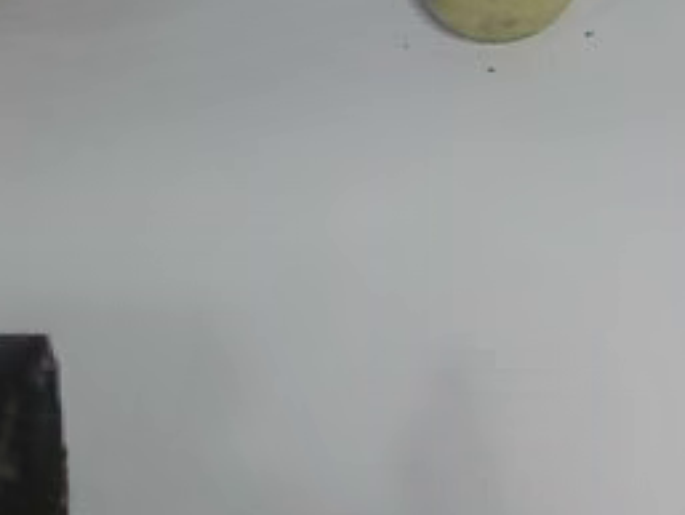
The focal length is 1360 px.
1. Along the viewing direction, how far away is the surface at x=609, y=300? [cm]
41.1 centimeters
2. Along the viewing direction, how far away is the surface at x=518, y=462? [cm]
38.5 centimeters
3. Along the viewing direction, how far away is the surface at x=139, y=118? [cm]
48.7 centimeters
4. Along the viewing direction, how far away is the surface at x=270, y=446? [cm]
40.1 centimeters
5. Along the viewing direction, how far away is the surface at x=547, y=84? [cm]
46.9 centimeters
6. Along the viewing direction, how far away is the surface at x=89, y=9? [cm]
52.5 centimeters
